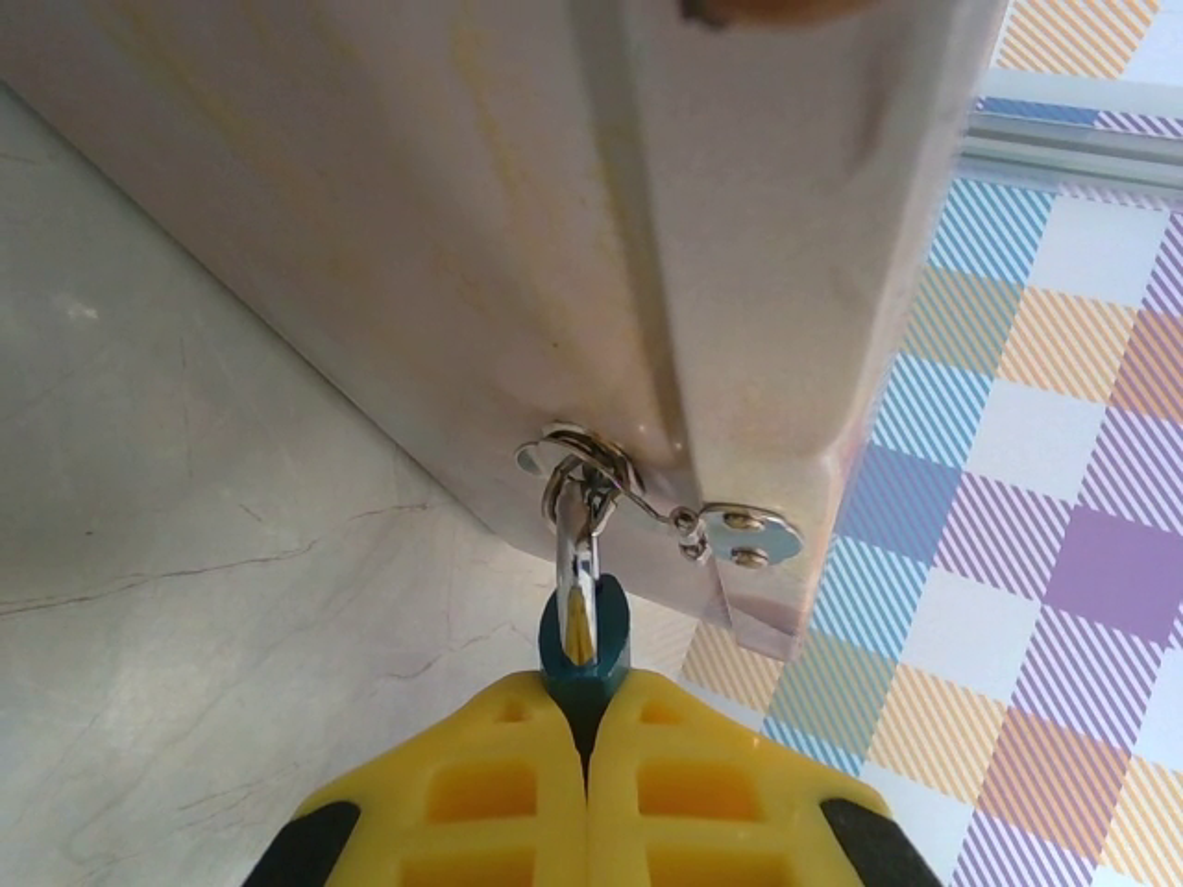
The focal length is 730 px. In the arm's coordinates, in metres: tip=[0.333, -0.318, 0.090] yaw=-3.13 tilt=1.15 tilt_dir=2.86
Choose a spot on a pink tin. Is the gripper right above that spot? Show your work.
Pink tin: at (557, 222)
Spot straight below the gripper: (196, 549)
Error right in the picture: about 0.008 m
Error up in the picture: about 0.062 m
Picture right, in the arm's axes = (cos(yaw), sin(yaw)) = (cos(-3.13), sin(-3.13)) = (-1.000, -0.012)
Picture up, in the arm's axes = (-sin(yaw), cos(yaw)) = (0.012, -1.000)
Move = error right * picture right + error up * picture up = 0.008 * (-1.000, -0.012) + 0.062 * (0.012, -1.000) = (-0.007, -0.062) m
New position = tip + move = (0.333, -0.318) + (-0.007, -0.062) = (0.326, -0.380) m
Distance to move = sqrt((-0.007)^2 + (-0.062)^2) = 0.062 m
Lined up (within 0.02 m)? 0.062 >= 0.02, so no
